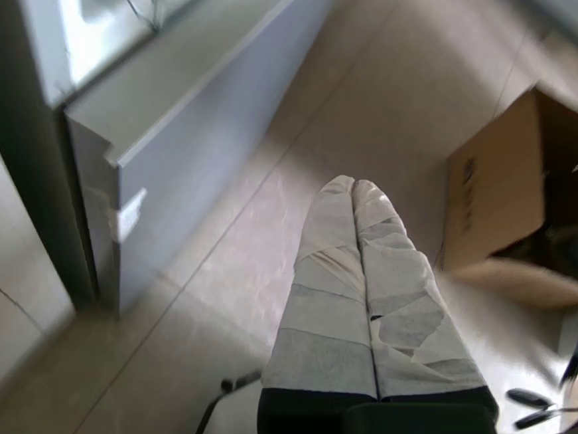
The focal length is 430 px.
pixel (273, 201) depth value:
4 ft.
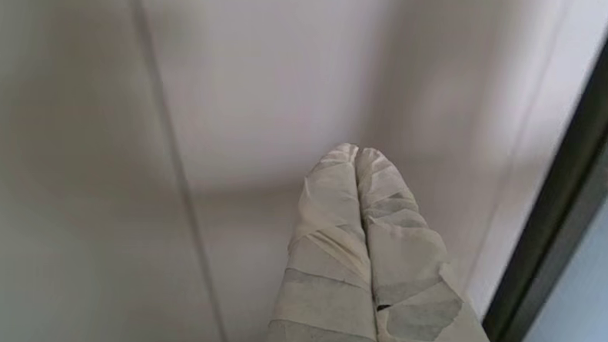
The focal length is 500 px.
pixel (231, 315) depth value:
3 ft.
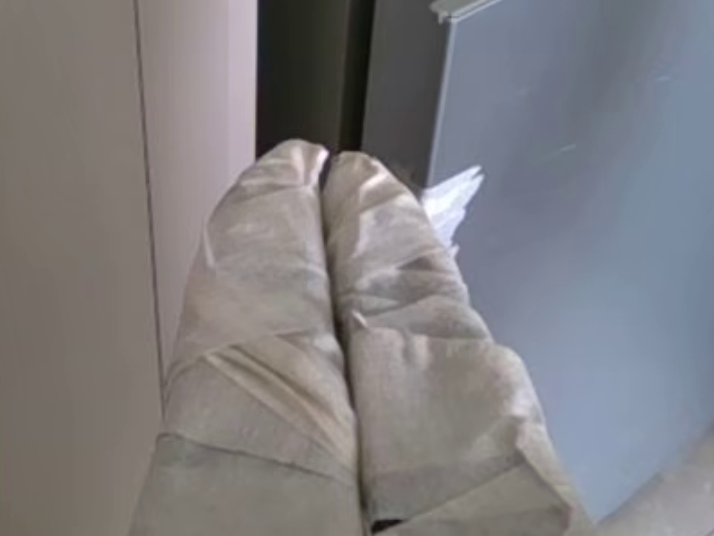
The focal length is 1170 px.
pixel (700, 229) depth value:
3 ft.
